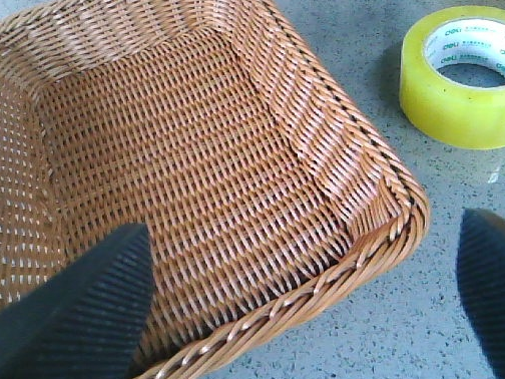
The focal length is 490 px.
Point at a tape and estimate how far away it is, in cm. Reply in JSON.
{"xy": [460, 114], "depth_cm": 34.3}
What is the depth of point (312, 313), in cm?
23.2
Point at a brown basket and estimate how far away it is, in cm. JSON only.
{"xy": [163, 101], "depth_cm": 40.6}
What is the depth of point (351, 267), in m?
0.247
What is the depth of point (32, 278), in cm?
29.0
